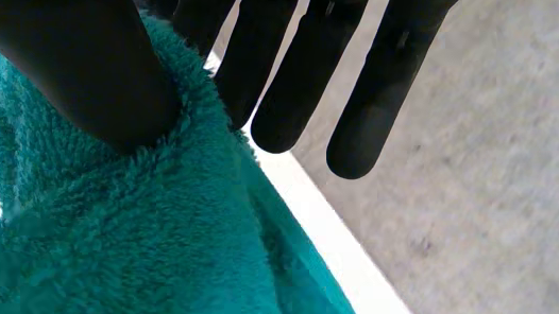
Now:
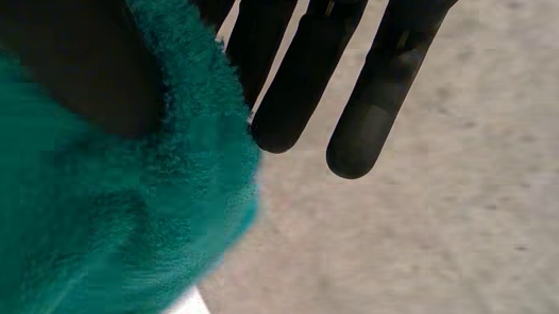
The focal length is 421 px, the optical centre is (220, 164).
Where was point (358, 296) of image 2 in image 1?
out of view
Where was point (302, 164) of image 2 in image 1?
[507, 163]
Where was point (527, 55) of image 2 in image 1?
out of view
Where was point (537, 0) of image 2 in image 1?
out of view
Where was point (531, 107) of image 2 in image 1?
out of view
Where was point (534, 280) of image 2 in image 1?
out of view
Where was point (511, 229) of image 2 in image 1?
out of view
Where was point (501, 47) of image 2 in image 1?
out of view
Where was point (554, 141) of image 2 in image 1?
out of view
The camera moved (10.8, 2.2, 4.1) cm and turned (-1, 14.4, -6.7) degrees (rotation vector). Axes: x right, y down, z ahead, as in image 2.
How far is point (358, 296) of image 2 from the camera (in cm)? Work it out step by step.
Match in image 1: out of view, so can't triangulate
Depth ~ 51.2 cm
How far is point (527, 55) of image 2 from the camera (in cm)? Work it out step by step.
Match in image 1: out of view, so can't triangulate
Depth ~ 46.6 cm
